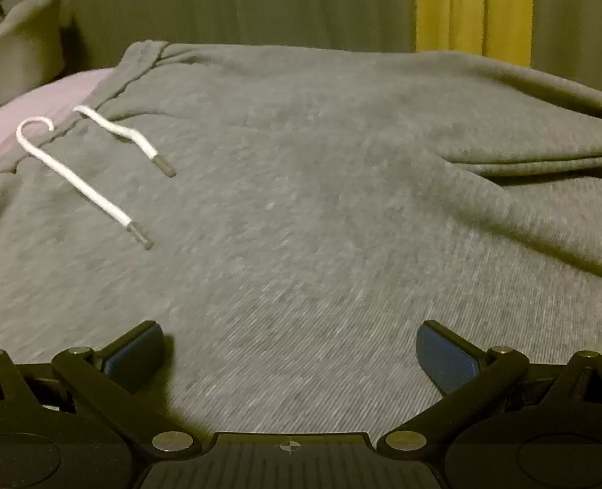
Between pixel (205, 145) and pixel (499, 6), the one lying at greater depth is pixel (499, 6).
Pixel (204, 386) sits 5.1in from the camera.
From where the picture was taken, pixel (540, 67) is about 35.6in away.
